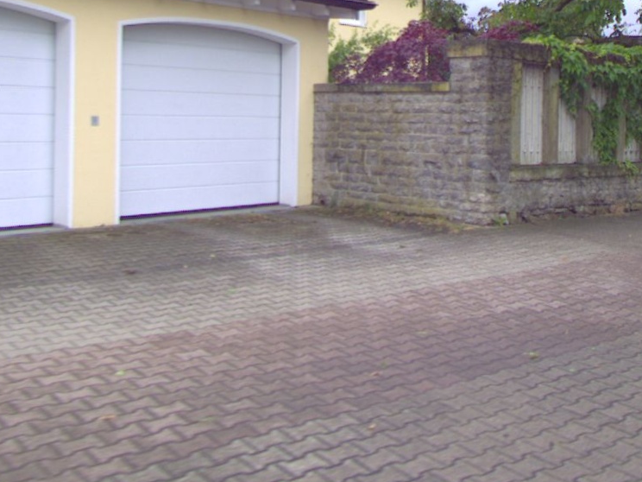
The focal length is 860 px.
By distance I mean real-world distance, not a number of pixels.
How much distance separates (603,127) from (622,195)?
996 millimetres

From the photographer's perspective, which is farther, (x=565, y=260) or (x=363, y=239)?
(x=363, y=239)

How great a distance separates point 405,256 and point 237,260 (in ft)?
5.14

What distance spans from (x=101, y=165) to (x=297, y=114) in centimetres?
305

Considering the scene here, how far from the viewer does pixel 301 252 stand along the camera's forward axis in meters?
8.19

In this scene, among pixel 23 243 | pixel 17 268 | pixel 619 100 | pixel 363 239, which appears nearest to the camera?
pixel 17 268

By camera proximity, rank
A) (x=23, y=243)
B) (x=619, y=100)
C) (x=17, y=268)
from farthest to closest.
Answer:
(x=619, y=100) → (x=23, y=243) → (x=17, y=268)

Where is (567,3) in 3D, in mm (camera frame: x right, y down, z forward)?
(5478, -5043, 18300)

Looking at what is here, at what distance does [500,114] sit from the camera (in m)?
9.87

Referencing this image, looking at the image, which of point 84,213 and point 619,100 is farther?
point 619,100

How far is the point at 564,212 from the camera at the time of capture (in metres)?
10.9

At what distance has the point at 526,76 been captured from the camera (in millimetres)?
10366

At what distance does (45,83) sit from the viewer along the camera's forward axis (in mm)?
9129

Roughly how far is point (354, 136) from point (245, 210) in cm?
173

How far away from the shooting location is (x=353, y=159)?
11.2 meters

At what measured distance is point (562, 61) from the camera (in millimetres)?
10495

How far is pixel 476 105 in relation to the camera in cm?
983

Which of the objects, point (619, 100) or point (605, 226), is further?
point (619, 100)

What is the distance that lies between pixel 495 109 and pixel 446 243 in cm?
196

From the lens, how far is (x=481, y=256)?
27.0 feet

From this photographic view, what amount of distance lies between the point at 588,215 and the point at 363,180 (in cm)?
296

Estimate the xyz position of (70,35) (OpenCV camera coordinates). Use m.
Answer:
(-2.62, -2.07, 8.96)

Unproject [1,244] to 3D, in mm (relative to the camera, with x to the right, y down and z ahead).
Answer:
(-2872, 11, 7956)
